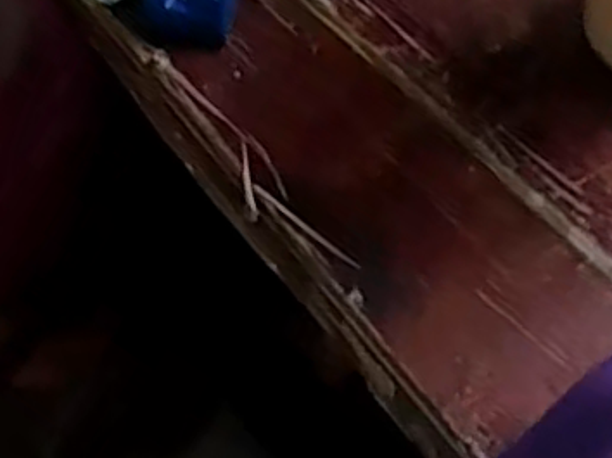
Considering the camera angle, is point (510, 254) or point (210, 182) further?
point (210, 182)

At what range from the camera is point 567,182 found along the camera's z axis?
0.562 metres

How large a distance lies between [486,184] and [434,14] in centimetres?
15.4

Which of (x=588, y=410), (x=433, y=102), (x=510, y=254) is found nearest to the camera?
(x=588, y=410)

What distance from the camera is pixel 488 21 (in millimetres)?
650

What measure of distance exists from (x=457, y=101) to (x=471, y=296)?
0.476ft

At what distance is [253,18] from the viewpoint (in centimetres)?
66.9

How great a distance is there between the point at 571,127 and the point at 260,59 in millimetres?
201

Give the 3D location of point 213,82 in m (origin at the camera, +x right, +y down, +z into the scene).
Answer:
(-0.059, -0.093, 0.623)

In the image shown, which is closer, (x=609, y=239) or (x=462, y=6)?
(x=609, y=239)

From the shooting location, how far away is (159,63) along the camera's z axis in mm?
636

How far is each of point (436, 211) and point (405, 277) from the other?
0.151 ft

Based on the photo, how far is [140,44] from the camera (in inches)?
25.32

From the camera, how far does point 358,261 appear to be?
0.531m

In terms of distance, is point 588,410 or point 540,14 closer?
point 588,410

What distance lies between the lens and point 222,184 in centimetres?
59.4

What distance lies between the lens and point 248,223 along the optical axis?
57.9 centimetres

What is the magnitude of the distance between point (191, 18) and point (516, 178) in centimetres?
23.4

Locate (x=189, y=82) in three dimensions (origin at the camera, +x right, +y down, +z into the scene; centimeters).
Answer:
(-7.4, -9.3, 62.5)

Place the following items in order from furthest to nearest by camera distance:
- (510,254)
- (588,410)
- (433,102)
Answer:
(433,102) → (510,254) → (588,410)

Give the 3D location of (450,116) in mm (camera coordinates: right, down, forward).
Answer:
(88, -68, 595)

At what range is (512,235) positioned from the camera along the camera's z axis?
53.9 cm
